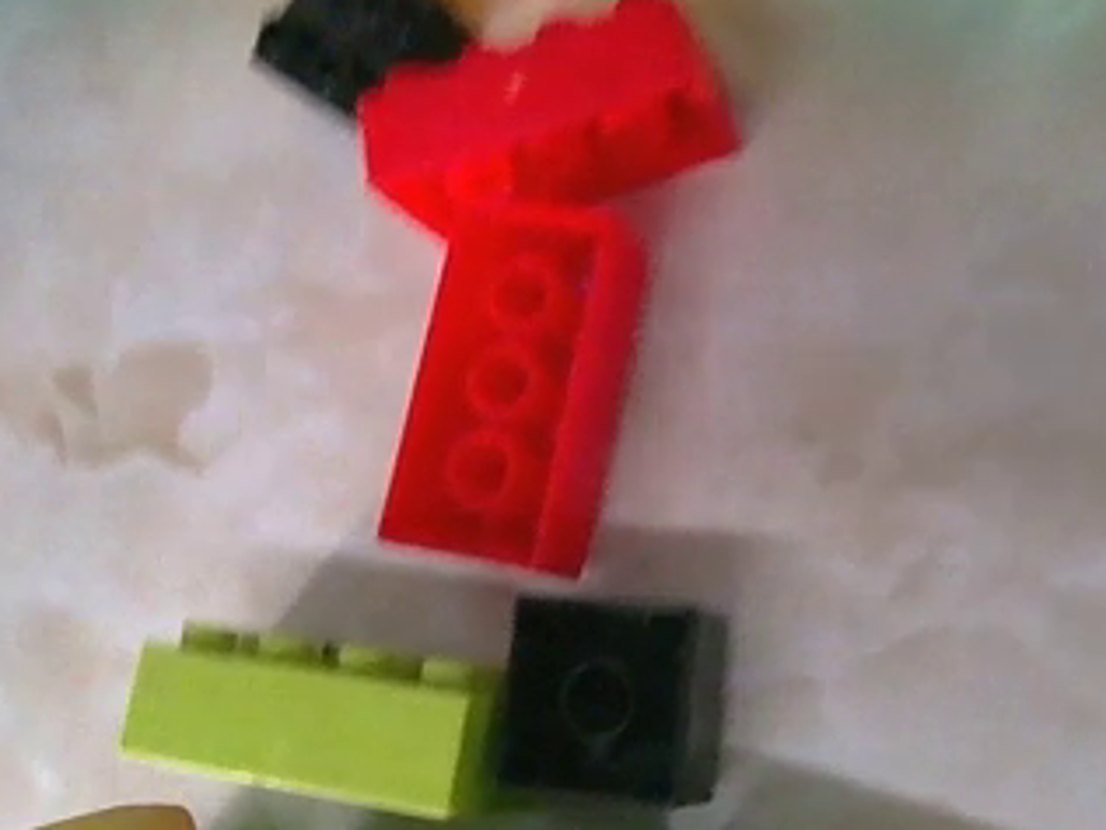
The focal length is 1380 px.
Measured across, the red lego seen at 537,320 comes to 0.037 m.
Measured from the camera, the red lego seen at 537,320 is 0.243 m away.
